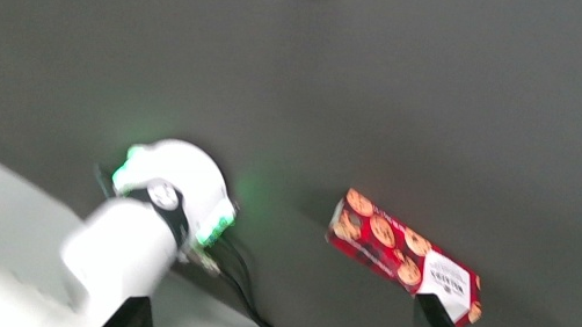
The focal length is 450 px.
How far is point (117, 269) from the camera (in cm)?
50.8
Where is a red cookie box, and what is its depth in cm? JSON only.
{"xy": [364, 232], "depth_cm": 61.4}
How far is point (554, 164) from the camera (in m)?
0.586
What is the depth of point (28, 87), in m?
0.706
